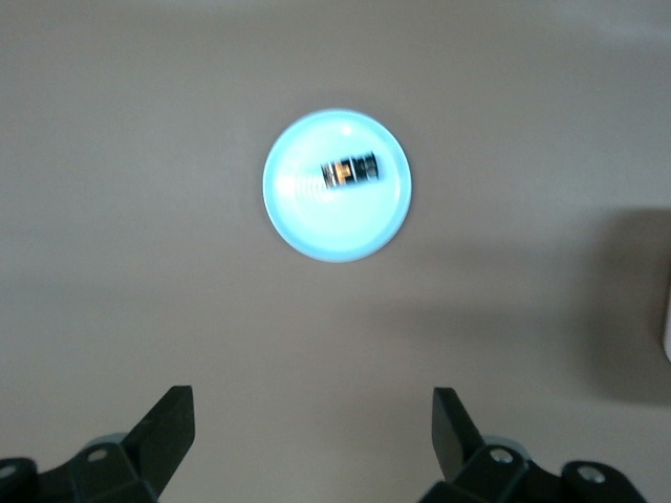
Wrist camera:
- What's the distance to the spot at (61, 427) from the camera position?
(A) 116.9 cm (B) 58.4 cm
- (B) 58.4 cm
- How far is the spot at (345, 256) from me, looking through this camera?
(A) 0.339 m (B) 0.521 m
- (B) 0.521 m
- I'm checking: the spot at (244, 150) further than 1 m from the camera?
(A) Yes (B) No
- (B) No
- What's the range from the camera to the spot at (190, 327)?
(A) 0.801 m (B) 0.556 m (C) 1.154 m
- (B) 0.556 m
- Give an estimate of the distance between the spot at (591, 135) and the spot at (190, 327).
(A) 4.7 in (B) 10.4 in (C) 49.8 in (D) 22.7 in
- (D) 22.7 in
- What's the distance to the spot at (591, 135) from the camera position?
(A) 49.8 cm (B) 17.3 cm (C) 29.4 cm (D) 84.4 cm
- (A) 49.8 cm
